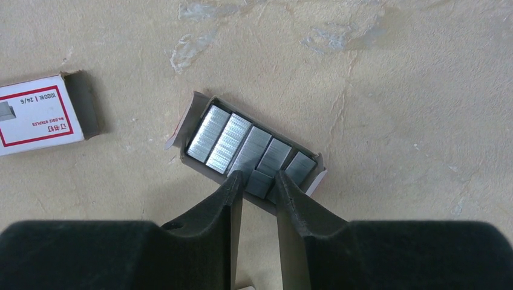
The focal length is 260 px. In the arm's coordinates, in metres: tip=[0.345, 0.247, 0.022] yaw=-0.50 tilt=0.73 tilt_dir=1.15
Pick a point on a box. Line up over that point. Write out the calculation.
Box: pixel (43, 123)
Where the gripper would land: (259, 174)
Offset right in the image: about -0.118 m
Offset up in the image: about 0.031 m
Image right, in the arm's axes = (cos(yaw), sin(yaw)) = (cos(-0.50), sin(-0.50)) = (0.878, -0.479)
Image up, in the arm's axes = (-sin(yaw), cos(yaw)) = (0.479, 0.878)
Move = offset right * image right + offset up * image up = -0.118 * (0.878, -0.479) + 0.031 * (0.479, 0.878) = (-0.089, 0.084) m
Goal = tip + move = (0.345, 0.247) + (-0.089, 0.084) = (0.256, 0.331) m
Distance to move = sqrt((-0.089)^2 + 0.084^2) = 0.122 m
Already lined up (within 0.02 m)? 0.122 >= 0.02, so no
